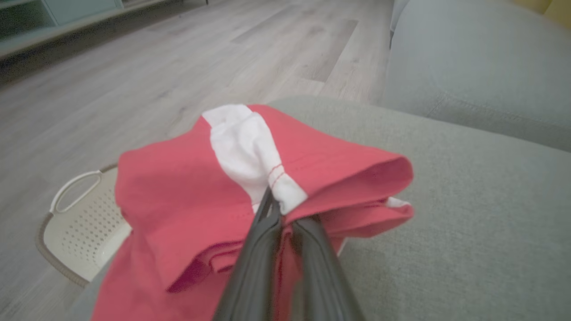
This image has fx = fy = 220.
The direct distance between the surface at (466,152) and the surface at (299,36) works out to 162 centimeters.
The z-distance from the camera to the surface at (151,67) is 118 centimeters.
A straight line from the surface at (504,177) to the surface at (151,67) would be 148 centimeters long.
The distance from the camera to the surface at (299,36) minus the distance to the surface at (466,152) comes out to 132 centimeters.
The distance separating the surface at (118,76) and the surface at (116,34) is roughly 78 centimeters.
Between the surface at (111,72) and the surface at (504,177), the lens is nearest to the surface at (504,177).
Of the surface at (118,76) and the surface at (116,34), the shallower in depth is the surface at (118,76).
